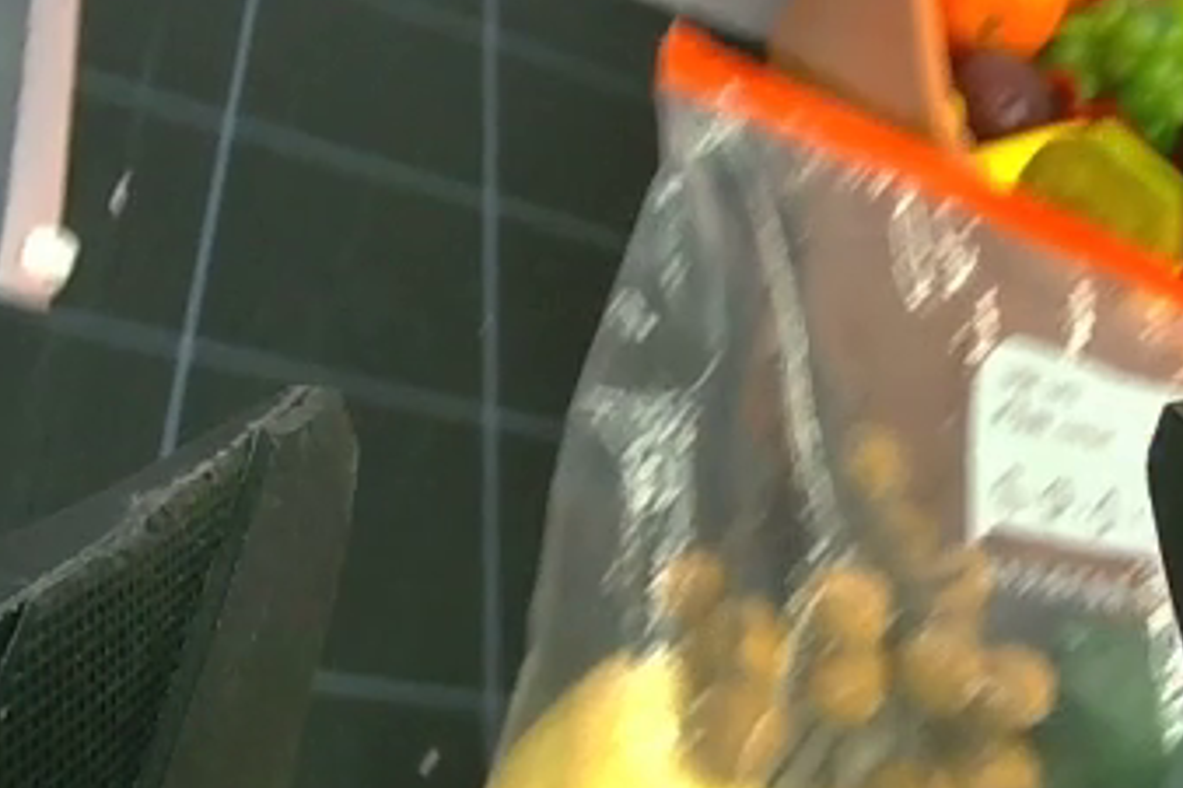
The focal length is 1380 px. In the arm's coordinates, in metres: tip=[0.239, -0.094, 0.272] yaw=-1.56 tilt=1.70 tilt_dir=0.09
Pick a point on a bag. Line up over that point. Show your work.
Bag: at (845, 782)
Spot straight below the gripper: below the picture
Gap right in the picture ≈ 0.125 m
Gap up in the picture ≈ 0.072 m
Picture right, in the arm's axes = (cos(yaw), sin(yaw)) = (cos(-1.56), sin(-1.56)) = (0.011, -1.000)
Picture up, in the arm's axes = (-sin(yaw), cos(yaw)) = (1.000, 0.011)
Move = gap right · picture right + gap up · picture up = 0.125 · (0.011, -1.000) + 0.072 · (1.000, 0.011) = (0.073, -0.124) m
New position = tip + move = (0.239, -0.094) + (0.073, -0.124) = (0.312, -0.218) m
Distance to move = √(0.073² + (-0.124)²) = 0.144 m
Lined up before moving (within 0.02 m)? 0.144 ≥ 0.02, so no
